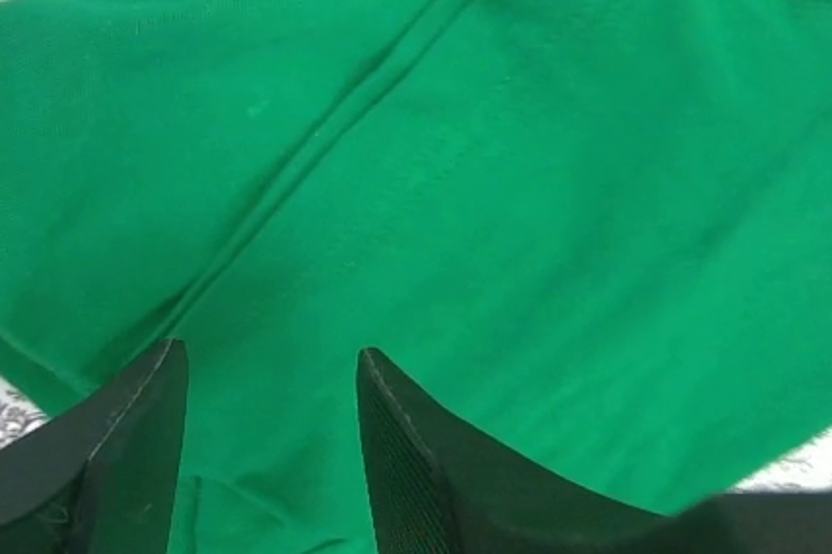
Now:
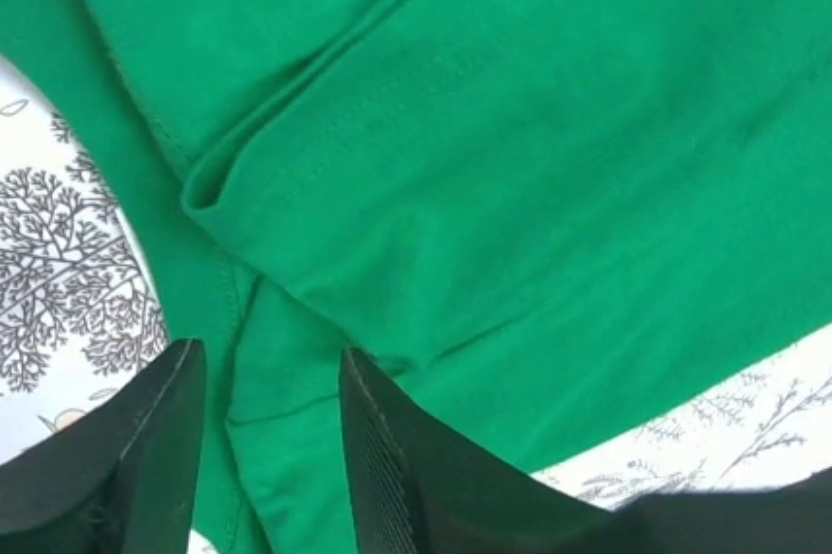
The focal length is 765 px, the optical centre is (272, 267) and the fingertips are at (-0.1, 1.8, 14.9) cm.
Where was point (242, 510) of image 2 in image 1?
out of view
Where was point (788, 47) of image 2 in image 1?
[695, 185]
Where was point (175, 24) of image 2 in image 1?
[47, 293]
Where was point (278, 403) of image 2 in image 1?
out of view
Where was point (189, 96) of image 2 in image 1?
[78, 345]
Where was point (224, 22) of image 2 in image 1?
[90, 284]
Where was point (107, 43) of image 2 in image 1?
out of view
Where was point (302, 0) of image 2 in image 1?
[161, 246]
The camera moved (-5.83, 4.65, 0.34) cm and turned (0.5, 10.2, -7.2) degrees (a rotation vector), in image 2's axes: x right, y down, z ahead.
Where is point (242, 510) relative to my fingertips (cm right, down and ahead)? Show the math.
Match in image 1: out of view, so can't triangulate
Depth by eye: about 22.4 cm
Right of the camera = (x - centre x) * depth / focal length = (242 - 272) * 22.4 / 765 = -0.9 cm
Down from the camera = (y - centre y) * depth / focal length = (510 - 267) * 22.4 / 765 = 7.1 cm
Offset = (right, down, depth) - fingertips = (-0.9, 7.1, 22.4) - (-0.1, 1.8, 14.9) = (-0.8, 5.3, 7.5) cm
Would closing now pinch that exact spot? no
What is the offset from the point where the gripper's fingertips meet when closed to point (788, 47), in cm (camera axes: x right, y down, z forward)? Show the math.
Match in image 1: (695, 185)
Lens distortion: small
With the camera's turn undone = (695, 185) rotated by (-0.5, -10.2, 7.2) degrees = (537, 239)
Disparity in x = 537 - 788 = -251 px
Pixels from centre = 537 - 272 = 265 px
Depth = (focal length * move right - pixels from centre * move ahead) / disparity = (765 * (-5.83) - 265 * 0.34) / (-251) = (-4459.95 - 90.1) / (-251) = -4550.05 / (-251) = 18.1 cm
Right of the camera: about 12.4 cm
Down from the camera: about -5.3 cm
Offset = (right, down, depth) - fingertips = (12.4, -5.3, 18.1) - (-0.1, 1.8, 14.9) = (12.5, -7.1, 3.2) cm
Would closing now pinch that exact spot? no
